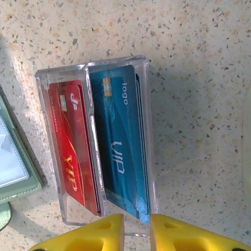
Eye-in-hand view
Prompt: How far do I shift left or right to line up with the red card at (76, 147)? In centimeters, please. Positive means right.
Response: -4

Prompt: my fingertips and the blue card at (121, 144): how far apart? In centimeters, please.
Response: 5

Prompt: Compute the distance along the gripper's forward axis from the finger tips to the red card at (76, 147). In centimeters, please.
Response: 6

